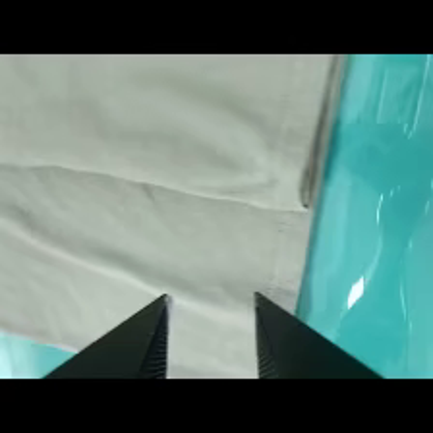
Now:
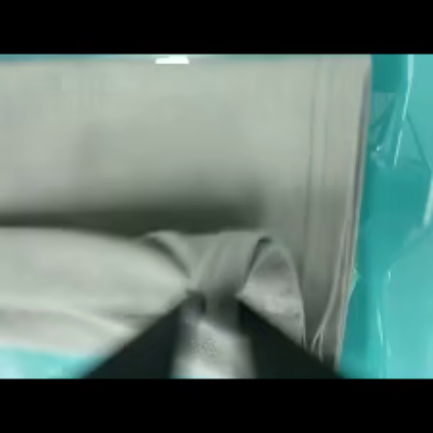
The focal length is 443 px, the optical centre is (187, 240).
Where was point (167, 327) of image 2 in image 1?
on the gripper
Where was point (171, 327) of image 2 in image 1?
on the gripper
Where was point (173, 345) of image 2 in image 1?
on the gripper
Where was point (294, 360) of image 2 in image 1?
on the gripper
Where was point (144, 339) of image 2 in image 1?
on the gripper
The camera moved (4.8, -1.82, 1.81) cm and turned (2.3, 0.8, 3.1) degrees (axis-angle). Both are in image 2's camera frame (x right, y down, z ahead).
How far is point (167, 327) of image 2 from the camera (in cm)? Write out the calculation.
In image 1: it moves with the camera, so can't triangulate
Depth ≈ 13.4 cm
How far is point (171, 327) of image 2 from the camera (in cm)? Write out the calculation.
In image 1: it moves with the camera, so can't triangulate
Depth ≈ 13.4 cm
